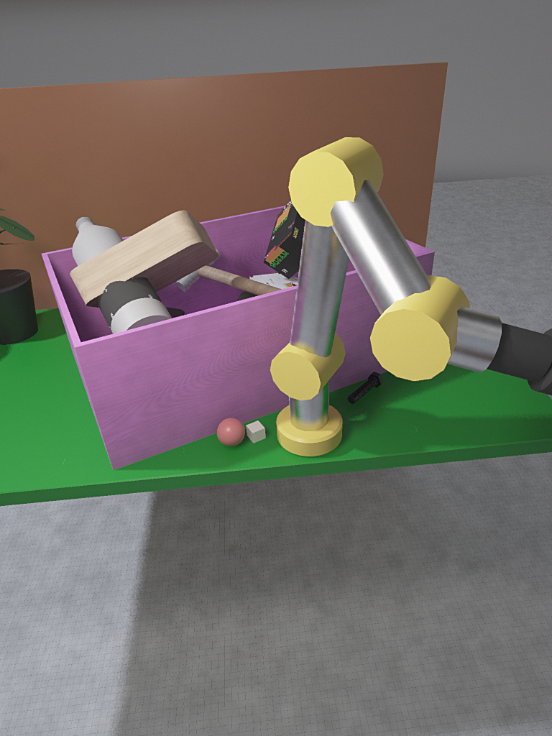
Input: Assess if the ball at 231,432 is at a larger distance from the camera than pixel 292,566. Return a boolean.
Output: false
Input: How much farther from the viewer is the bolt at 366,387 than the bin at 149,256? (in cm) No need to be exact.
Output: 14 centimeters
Input: Please report the distance between the lens and the block at 256,431. (in cm) No need to be exact.
Output: 80 centimeters
Input: Please give distance of the bolt at 366,387 from the block at 256,431. (in cm) No need to be exact.
Output: 22 centimeters
Input: which one closer to camera, pixel 166,290 or pixel 223,206?
Output: pixel 166,290
Input: How far is pixel 195,302 from where the picture was taken? (in cm) No need to be exact.
Output: 114 centimeters
Input: Depth of pixel 322,131 from the viewer? (in cm) No need to be exact.
Output: 124 centimeters
